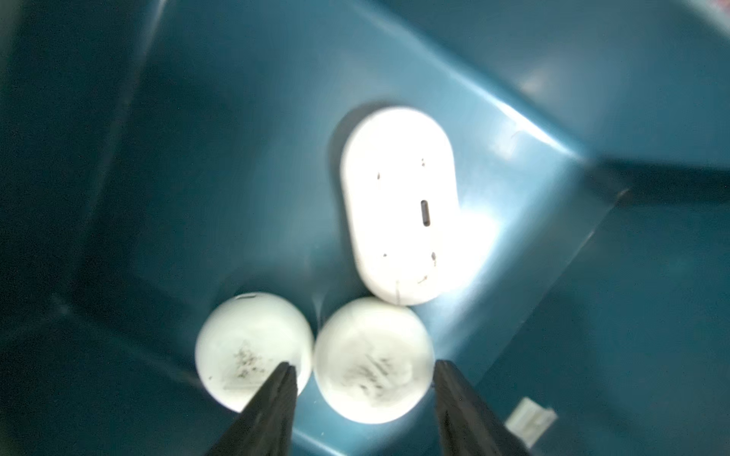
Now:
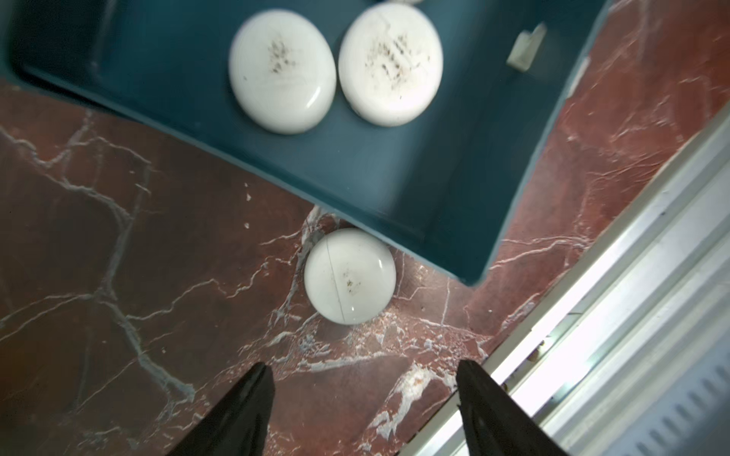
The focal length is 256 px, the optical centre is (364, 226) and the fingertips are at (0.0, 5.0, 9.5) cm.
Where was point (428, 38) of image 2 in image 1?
[418, 356]
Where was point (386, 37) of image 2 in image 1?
[368, 360]
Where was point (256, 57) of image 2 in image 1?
[222, 362]
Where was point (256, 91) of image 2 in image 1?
[221, 390]
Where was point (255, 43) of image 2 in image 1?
[221, 348]
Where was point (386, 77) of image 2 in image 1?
[366, 397]
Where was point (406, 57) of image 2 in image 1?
[390, 378]
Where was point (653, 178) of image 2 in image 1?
out of view
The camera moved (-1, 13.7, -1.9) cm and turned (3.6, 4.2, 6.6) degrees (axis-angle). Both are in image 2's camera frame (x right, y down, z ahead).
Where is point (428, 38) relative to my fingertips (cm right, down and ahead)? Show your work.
Same point in image 1: (418, 356)
Lens distortion: small
Without the rotation = (418, 356) rotated by (-3.6, -4.2, -6.6) degrees = (416, 368)
Disparity in y = 368 - 38 = 330 px
Pixels from centre = 368 - 226 = 142 px
Depth = (focal length * move down - pixels from centre * move ahead) / disparity = (256 * 13.7 - 142 * (-1.9)) / 330 = (3507.2 - (-269.8)) / 330 = 3777 / 330 = 11.4 cm
Right of the camera: about 2.9 cm
Down from the camera: about -7.8 cm
Offset = (right, down, depth) - fingertips = (2.9, -7.8, 11.4) - (0.0, 5.0, 9.5) = (2.9, -12.8, 1.9) cm
Between the fingers? no
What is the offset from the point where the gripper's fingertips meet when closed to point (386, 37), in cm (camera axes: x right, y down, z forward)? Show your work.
Same point in image 1: (368, 360)
Lens distortion: small
Without the rotation = (368, 360) rotated by (-3.6, -4.2, -6.6) degrees = (366, 381)
Disparity in y = 381 - 37 = 344 px
Pixels from centre = 381 - 226 = 155 px
Depth = (focal length * move down - pixels from centre * move ahead) / disparity = (256 * 13.7 - 155 * (-1.9)) / 344 = (3507.2 - (-294.5)) / 344 = 3801.7 / 344 = 11.1 cm
Right of the camera: about 1.0 cm
Down from the camera: about -7.7 cm
Offset = (right, down, depth) - fingertips = (1.0, -7.7, 11.1) - (0.0, 5.0, 9.5) = (1.0, -12.7, 1.6) cm
Between the fingers? no
